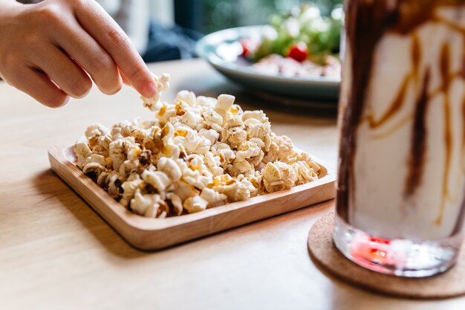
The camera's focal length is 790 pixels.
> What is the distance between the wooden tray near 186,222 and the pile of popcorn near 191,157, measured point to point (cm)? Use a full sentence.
The actual distance between the wooden tray near 186,222 and the pile of popcorn near 191,157 is close to 5.0 cm.
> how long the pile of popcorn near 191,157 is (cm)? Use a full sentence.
The length of the pile of popcorn near 191,157 is about 14.5 cm.
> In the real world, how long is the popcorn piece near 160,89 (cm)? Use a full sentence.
The longest measurement of the popcorn piece near 160,89 is around 2.7 cm.
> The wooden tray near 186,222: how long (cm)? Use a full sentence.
Physically, the wooden tray near 186,222 is about 16.5 cm in length.
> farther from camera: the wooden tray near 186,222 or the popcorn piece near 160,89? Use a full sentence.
Of the two, the wooden tray near 186,222 and the popcorn piece near 160,89, the farther is the popcorn piece.
